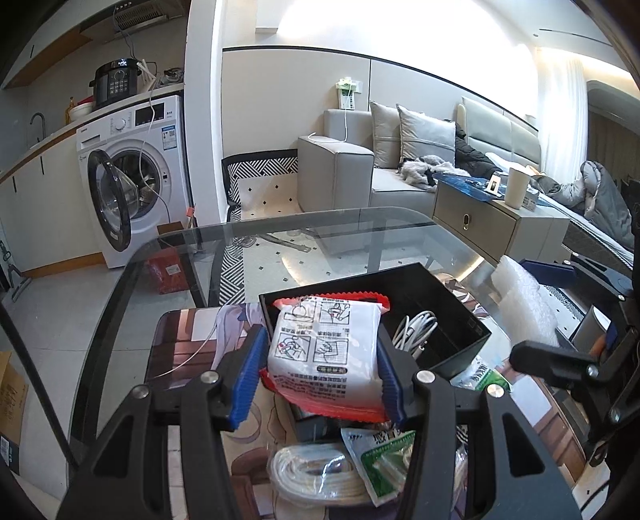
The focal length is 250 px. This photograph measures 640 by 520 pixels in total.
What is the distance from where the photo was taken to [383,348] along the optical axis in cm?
9.8

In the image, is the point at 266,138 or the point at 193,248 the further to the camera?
the point at 266,138

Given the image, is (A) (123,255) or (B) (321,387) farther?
(A) (123,255)

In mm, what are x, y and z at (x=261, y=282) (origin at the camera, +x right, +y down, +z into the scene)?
(-86, 25, 361)

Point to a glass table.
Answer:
(320,236)

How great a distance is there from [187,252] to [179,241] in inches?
2.11

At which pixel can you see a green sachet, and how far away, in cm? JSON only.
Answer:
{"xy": [384, 464], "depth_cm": 12.6}

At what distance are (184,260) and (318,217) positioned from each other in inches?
12.12

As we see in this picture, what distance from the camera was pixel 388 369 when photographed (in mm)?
86

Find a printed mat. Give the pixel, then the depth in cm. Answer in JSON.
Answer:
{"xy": [188, 340], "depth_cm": 24.7}

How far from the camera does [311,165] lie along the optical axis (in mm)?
1283

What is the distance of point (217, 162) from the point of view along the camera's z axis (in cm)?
116.9

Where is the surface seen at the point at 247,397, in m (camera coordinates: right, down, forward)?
(-0.026, 0.048, 0.079)

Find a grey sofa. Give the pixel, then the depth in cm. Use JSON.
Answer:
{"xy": [360, 176], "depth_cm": 100.9}

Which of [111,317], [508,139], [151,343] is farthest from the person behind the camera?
[508,139]

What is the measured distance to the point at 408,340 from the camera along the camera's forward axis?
0.699 feet

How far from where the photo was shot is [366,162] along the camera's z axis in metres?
0.97

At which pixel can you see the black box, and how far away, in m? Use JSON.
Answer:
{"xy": [448, 304], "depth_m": 0.219}

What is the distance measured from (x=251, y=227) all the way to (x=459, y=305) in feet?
1.41

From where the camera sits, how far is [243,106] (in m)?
1.31

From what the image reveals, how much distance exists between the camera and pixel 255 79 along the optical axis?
48.11 inches

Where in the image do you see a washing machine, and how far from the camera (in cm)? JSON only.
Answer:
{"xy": [132, 188], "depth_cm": 75.7}

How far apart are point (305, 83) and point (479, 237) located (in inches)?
56.26
